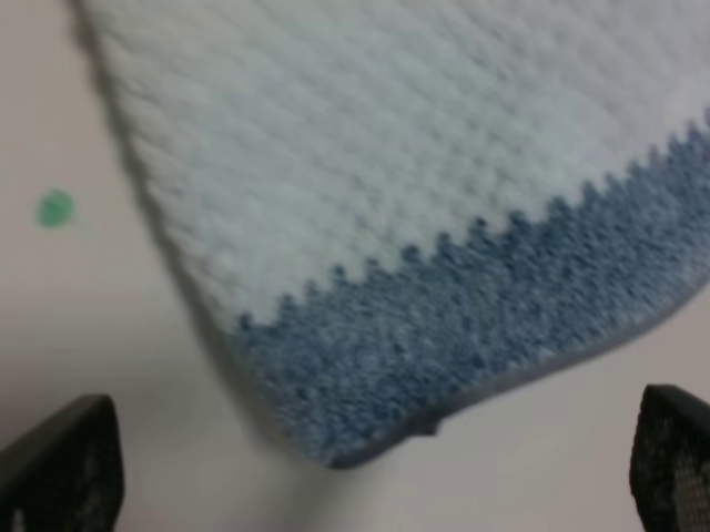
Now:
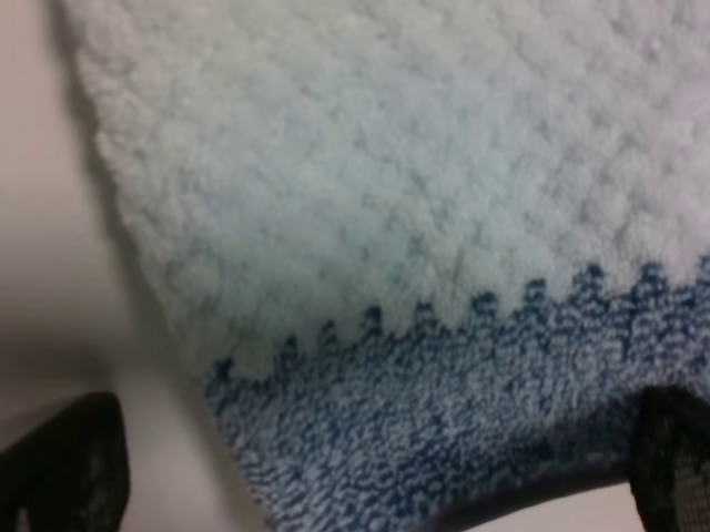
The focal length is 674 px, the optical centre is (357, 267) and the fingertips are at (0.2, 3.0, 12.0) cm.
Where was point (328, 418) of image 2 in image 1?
[321, 353]
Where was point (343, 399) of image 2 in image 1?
[329, 338]
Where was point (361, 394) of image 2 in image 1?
[341, 333]
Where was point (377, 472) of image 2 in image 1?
[359, 390]
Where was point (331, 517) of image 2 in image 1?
[330, 424]
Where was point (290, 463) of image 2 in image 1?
[298, 387]
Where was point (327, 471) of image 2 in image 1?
[325, 392]
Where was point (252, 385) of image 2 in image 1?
[265, 331]
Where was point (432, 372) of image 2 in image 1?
[386, 308]
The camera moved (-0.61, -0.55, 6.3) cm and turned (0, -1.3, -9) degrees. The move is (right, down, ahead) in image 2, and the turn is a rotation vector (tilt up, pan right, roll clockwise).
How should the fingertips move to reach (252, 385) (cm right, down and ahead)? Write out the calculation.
Match in image 1: (265, 331)
Lens distortion: small
Corrected for the turn = (265, 331) rotated by (0, 1.3, 9) degrees = (272, 317)
Parallax in y = 317 - 385 = -68 px
Pixels from centre = 317 - 267 = 50 px
Depth = (focal length · move down - pixels from centre · move ahead) / parallax = (674 · (-0.55) - 50 · 6.3) / (-68) = (-370.7 - 315) / (-68) = -685.7 / (-68) = 10.1 cm
Right of the camera = (x - centre x) · depth / focal length = (252 - 357) · 10.1 / 674 = -1.6 cm
Down from the camera = (y - centre y) · depth / focal length = (385 - 267) · 10.1 / 674 = 1.8 cm
From the fingertips = (right, down, depth) - fingertips = (-1.6, 1.8, 10.1) - (0.2, 3.0, 12.0) = (-1.8, -1.2, -1.9) cm
Would closing now pinch that exact spot? no
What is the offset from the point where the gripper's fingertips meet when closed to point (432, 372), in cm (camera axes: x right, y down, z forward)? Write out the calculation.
Match in image 1: (386, 308)
Lens distortion: small
Corrected for the turn = (386, 308) rotated by (0, 1.3, 9) degrees = (394, 313)
Parallax in y = 313 - 372 = -59 px
Pixels from centre = 313 - 267 = 46 px
Depth = (focal length · move down - pixels from centre · move ahead) / parallax = (674 · (-0.55) - 46 · 6.3) / (-59) = (-370.7 - 289.8) / (-59) = -660.5 / (-59) = 11.2 cm
Right of the camera = (x - centre x) · depth / focal length = (432 - 357) · 11.2 / 674 = 1.2 cm
Down from the camera = (y - centre y) · depth / focal length = (372 - 267) · 11.2 / 674 = 1.7 cm
From the fingertips = (right, down, depth) - fingertips = (1.2, 1.7, 11.2) - (0.2, 3.0, 12.0) = (1.0, -1.3, -0.8) cm
Would closing now pinch that exact spot? maybe
